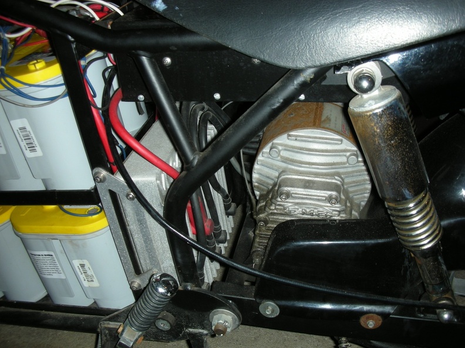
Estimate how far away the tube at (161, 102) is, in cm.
58.6
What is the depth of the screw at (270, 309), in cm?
69.3
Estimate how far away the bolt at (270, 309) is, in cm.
69.3
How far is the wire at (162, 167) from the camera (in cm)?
67.8
